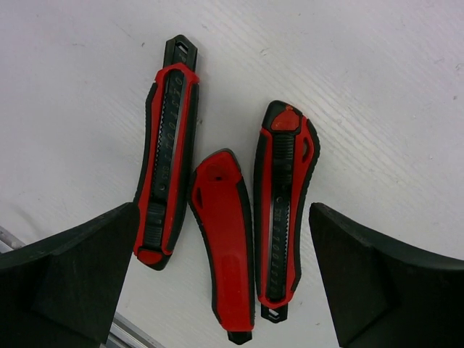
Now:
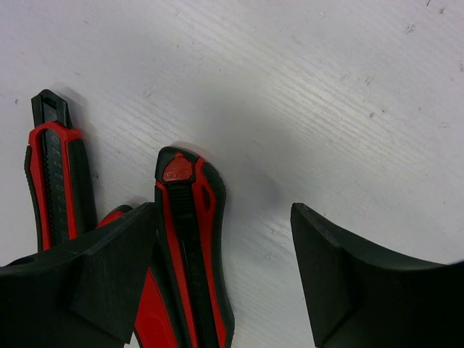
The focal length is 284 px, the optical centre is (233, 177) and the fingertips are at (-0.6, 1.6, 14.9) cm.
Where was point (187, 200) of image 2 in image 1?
[289, 148]
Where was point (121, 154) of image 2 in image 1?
[227, 104]
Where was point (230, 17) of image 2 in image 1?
out of view
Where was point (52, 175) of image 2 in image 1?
[167, 113]
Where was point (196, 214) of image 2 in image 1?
[293, 162]
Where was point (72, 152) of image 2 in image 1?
[193, 93]
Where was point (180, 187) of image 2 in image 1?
[285, 136]
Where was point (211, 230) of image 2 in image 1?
[303, 179]
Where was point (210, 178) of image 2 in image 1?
[312, 132]
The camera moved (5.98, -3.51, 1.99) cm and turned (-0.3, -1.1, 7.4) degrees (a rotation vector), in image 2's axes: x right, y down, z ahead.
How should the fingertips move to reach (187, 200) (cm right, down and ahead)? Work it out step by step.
Match in image 1: (289, 148)
Lens distortion: small
With the camera's turn undone = (289, 148) rotated by (0.3, 1.1, -7.4) degrees = (290, 139)
Parallax in x = 290 − 187 = 103 px
Pixels from centre = 290 − 233 = 57 px
Depth = (focal length × move right − pixels from centre × move ahead) / parallax = (284 × 5.98 − 57 × 1.99) / 103 = (1698.32 − 113.43) / 103 = 1584.89 / 103 = 15.4 cm
Right of the camera = (x − centre x) × depth / focal length = (187 − 233) × 15.4 / 284 = -2.5 cm
Down from the camera = (y − centre y) × depth / focal length = (200 − 177) × 15.4 / 284 = 1.2 cm
From the fingertips = (right, down, depth) − fingertips = (-2.5, 1.2, 15.4) − (-0.6, 1.6, 14.9) = (-1.9, -0.4, 0.5) cm
Would the fingertips close on that exact spot? maybe
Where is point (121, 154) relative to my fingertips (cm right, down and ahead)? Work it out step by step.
Match in image 1: (227, 104)
Lens distortion: small
With the camera's turn undone = (227, 104) rotated by (0.3, 1.1, -7.4) degrees = (223, 103)
Parallax in x = 223 − 121 = 102 px
Pixels from centre = 223 − 233 = -10 px
Depth = (focal length × move right − pixels from centre × move ahead) / parallax = (284 × 5.98 − (-10) × 1.99) / 102 = (1698.32 − (-19.9)) / 102 = 1718.22 / 102 = 16.8 cm
Right of the camera = (x − centre x) × depth / focal length = (121 − 233) × 16.8 / 284 = -6.6 cm
Down from the camera = (y − centre y) × depth / focal length = (154 − 177) × 16.8 / 284 = -1.4 cm
From the fingertips = (right, down, depth) − fingertips = (-6.6, -1.4, 16.8) − (-0.6, 1.6, 14.9) = (-6.0, -3.0, 1.9) cm
Would the fingertips close on that exact spot? no
